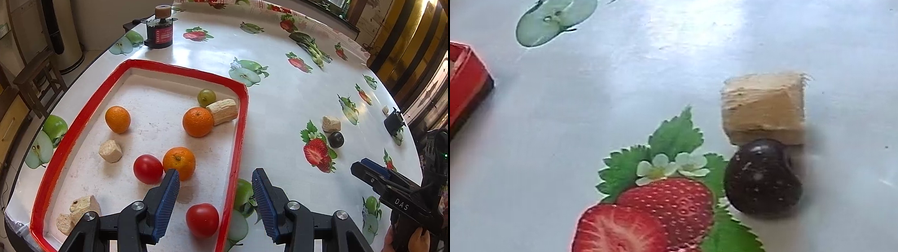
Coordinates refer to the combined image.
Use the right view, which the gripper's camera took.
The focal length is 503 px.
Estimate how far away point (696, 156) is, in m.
0.21
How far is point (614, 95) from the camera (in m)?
0.25
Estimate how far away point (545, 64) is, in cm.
28.3
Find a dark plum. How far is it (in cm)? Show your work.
Position in the image: (762, 179)
Opposite edges: (763, 140), (763, 219)
Apparent size = 219 − 140 = 79 px
Real size ≈ 2.7 cm
Distance from the camera = focal length × real size / apparent size = 503 × 2.7 / 79 = 17.2 cm
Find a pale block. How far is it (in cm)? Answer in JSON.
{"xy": [764, 108], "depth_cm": 17.8}
